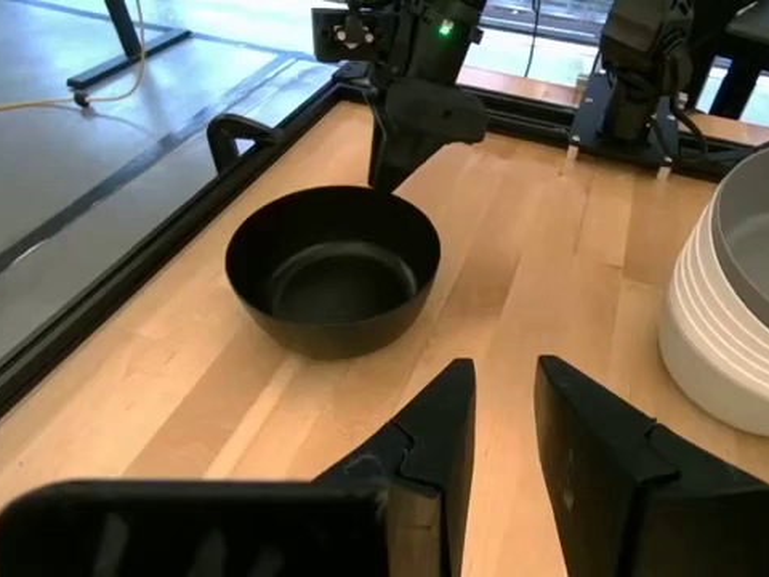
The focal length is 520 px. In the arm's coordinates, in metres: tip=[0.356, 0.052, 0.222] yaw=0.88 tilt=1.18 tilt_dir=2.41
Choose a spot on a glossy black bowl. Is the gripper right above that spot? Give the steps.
Glossy black bowl: at (332, 263)
Where the gripper would land: below the picture
Error right in the picture ≈ -0.101 m
Error up in the picture ≈ 0.285 m
Picture right, in the arm's axes = (cos(yaw), sin(yaw)) = (cos(0.88), sin(0.88)) = (0.637, 0.771)
Picture up, in the arm's axes = (-sin(yaw), cos(yaw)) = (-0.771, 0.637)
Move = error right × picture right + error up × picture up = -0.101 × (0.637, 0.771) + 0.285 × (-0.771, 0.637) = (-0.284, 0.104) m
Goal = tip + move = (0.356, 0.052) + (-0.284, 0.104) = (0.072, 0.156) m
Distance to move = √((-0.284)² + 0.104²) = 0.302 m
Lined up (within 0.02 m)? 0.302 ≥ 0.02, so no
